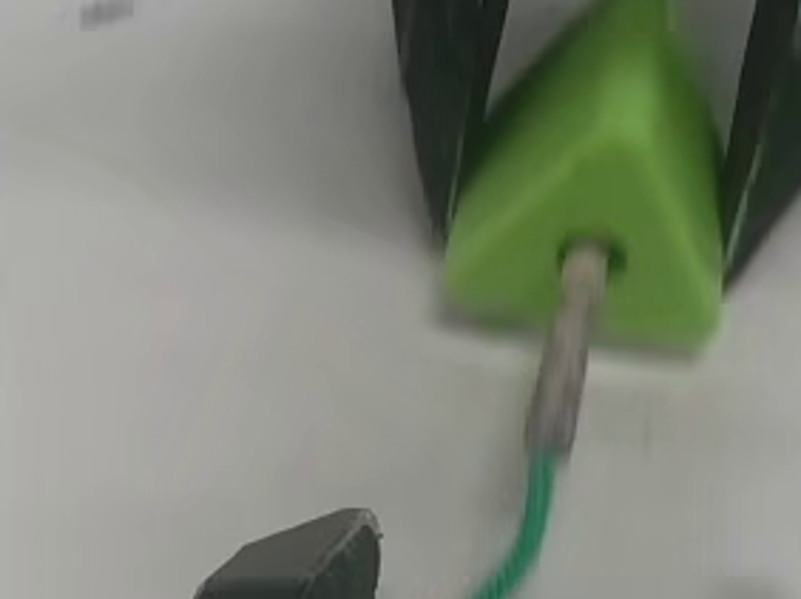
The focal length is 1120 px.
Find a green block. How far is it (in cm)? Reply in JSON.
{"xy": [600, 149], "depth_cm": 10.8}
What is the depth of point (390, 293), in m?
0.126
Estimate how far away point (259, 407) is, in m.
0.118
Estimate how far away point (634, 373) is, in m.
0.122
